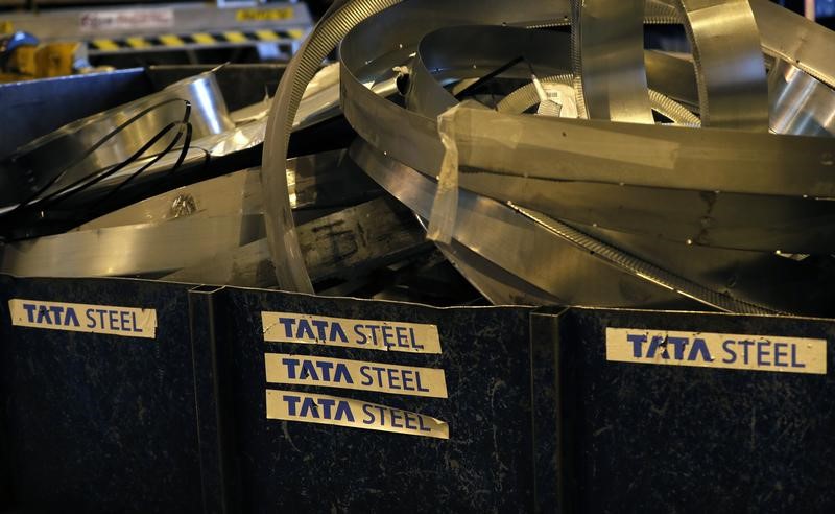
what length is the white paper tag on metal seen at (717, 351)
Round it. 0.2 m.
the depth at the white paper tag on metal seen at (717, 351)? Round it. 1.7 m.
